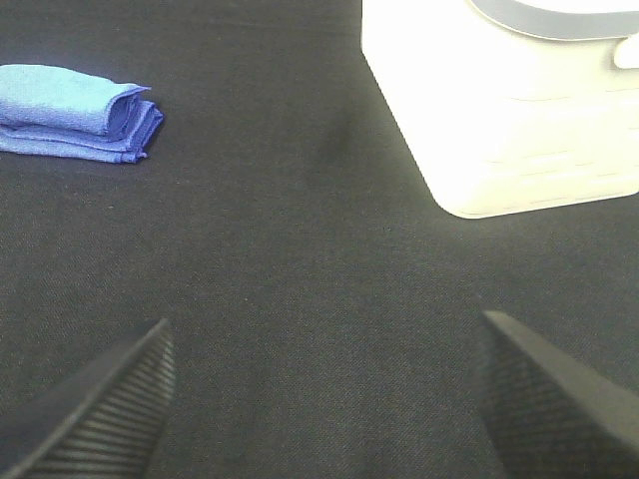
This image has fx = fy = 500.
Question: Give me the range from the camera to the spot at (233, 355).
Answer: 36.5 centimetres

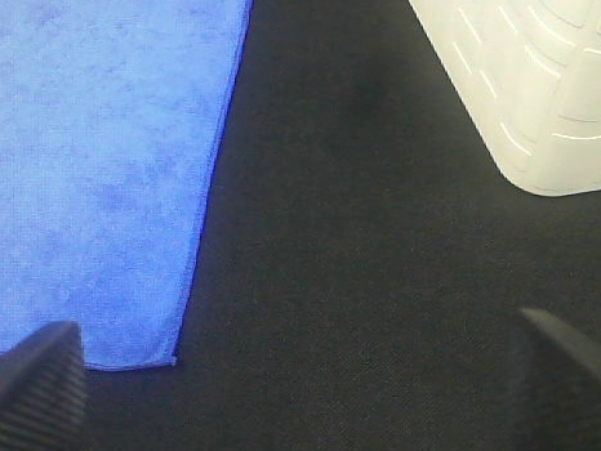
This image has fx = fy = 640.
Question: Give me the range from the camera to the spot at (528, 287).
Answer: 40.3 centimetres

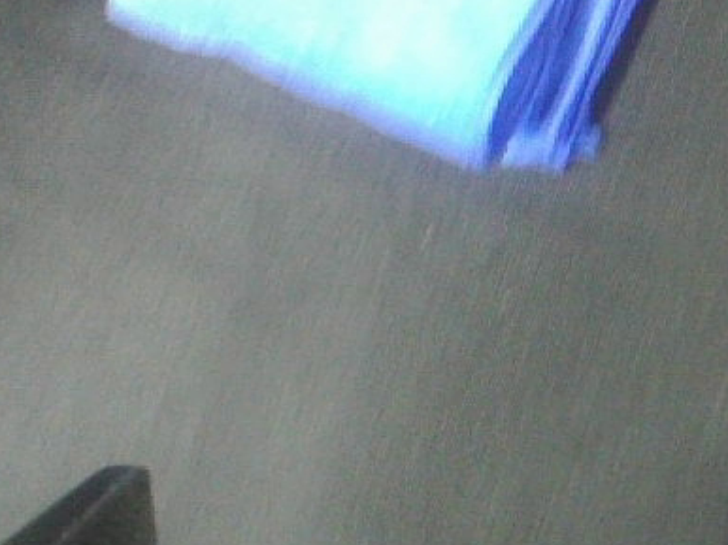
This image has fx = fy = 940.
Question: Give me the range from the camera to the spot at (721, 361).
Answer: 31.5 centimetres

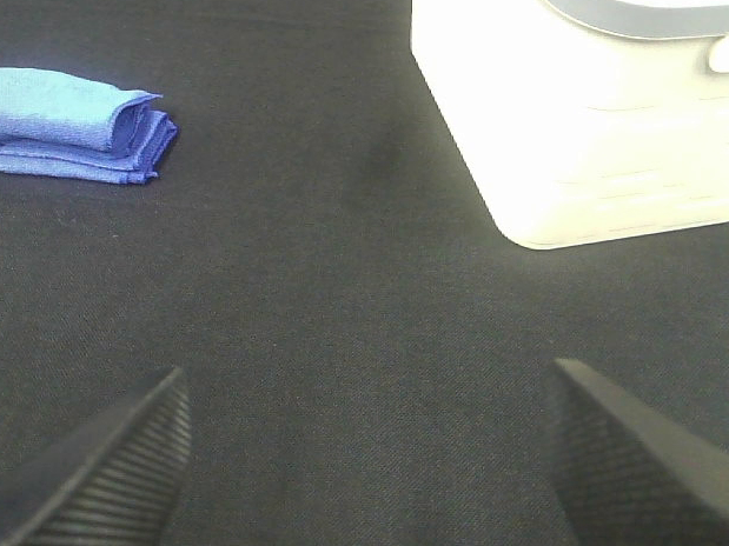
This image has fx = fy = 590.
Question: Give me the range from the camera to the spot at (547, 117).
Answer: 35.3 centimetres

